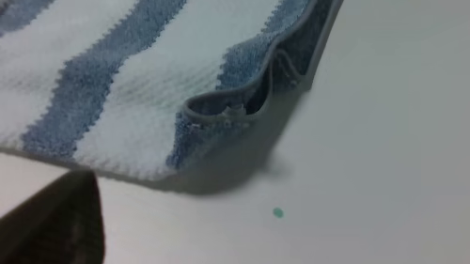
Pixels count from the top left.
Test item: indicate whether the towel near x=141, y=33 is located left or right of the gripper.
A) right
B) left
B
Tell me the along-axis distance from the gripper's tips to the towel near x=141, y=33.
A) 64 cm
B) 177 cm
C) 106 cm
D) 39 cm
D
